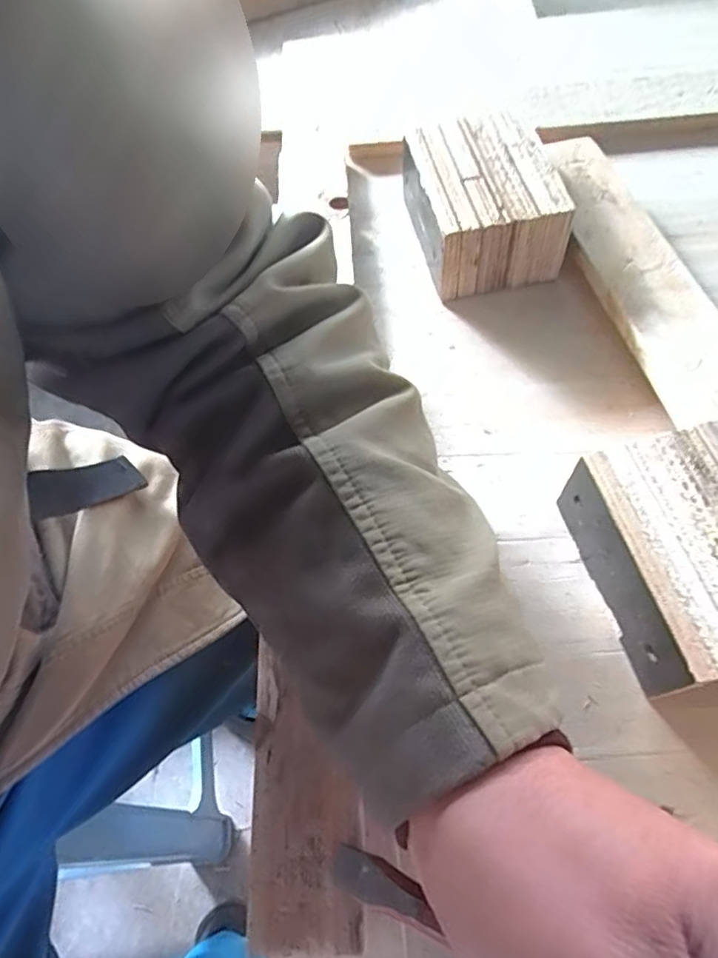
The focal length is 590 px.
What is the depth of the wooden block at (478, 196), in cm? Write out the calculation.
Opposite edges: (485, 113), (485, 293)
Physical span ≈ 13.5 cm
Span in the image = 293 − 113 = 180 px
Distance = focal length × physical span / span in the image = 590 × 13.5 / 180 = 44.2 cm
